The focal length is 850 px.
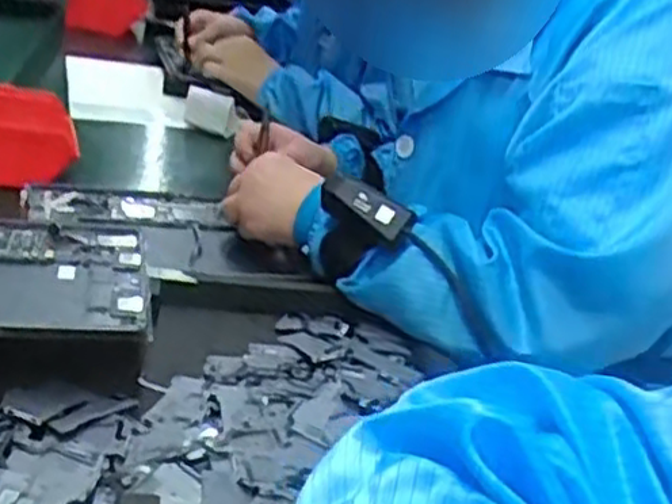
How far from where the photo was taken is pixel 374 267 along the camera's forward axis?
0.625 m

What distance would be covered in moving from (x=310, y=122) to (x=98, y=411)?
2.131 ft

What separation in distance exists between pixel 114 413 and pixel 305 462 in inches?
4.47

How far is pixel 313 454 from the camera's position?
1.582ft

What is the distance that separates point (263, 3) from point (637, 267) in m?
0.896

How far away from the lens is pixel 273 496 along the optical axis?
44.6 cm

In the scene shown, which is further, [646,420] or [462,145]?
[462,145]

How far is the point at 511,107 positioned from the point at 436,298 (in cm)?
16.4

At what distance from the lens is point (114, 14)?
149.6 centimetres

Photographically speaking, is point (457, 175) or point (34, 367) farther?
point (457, 175)

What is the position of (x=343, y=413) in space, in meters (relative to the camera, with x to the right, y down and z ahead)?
(0.004, 0.096, 0.509)

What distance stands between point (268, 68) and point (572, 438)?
2.911 feet

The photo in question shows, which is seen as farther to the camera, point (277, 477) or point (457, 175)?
point (457, 175)

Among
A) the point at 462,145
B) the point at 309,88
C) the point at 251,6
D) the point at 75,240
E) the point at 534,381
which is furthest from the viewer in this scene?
the point at 251,6

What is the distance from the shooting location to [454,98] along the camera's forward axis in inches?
28.11

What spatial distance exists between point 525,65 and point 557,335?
19.1 cm

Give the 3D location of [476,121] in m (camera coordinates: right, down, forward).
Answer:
(0.116, -0.109, 0.713)

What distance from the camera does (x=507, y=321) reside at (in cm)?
57.4

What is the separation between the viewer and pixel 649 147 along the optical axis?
1.785 ft

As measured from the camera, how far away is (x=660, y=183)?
570 millimetres

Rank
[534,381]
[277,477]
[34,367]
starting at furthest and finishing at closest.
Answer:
[34,367] > [277,477] > [534,381]

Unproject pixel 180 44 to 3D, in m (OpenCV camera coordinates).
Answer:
(-0.218, -0.293, 1.197)

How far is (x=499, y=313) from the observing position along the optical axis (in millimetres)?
573
